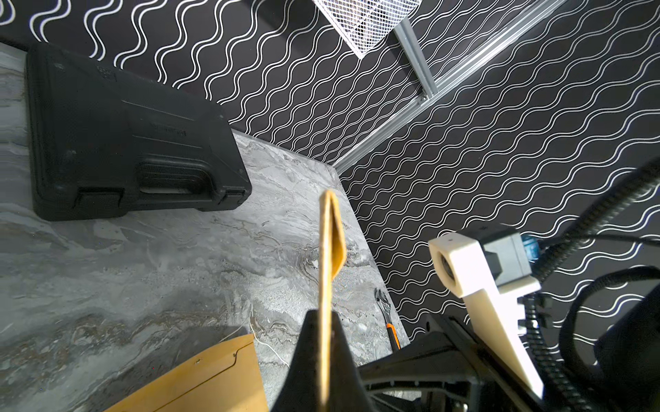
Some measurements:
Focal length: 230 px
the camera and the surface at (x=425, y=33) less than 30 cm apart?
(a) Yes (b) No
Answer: b
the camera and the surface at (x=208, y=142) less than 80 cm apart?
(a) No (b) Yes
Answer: b
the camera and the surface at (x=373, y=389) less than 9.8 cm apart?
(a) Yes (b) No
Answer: b
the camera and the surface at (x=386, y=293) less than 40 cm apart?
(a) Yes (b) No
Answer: b
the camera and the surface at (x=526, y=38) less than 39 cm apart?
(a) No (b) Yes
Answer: a
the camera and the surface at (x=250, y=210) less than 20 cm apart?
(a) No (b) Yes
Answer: a
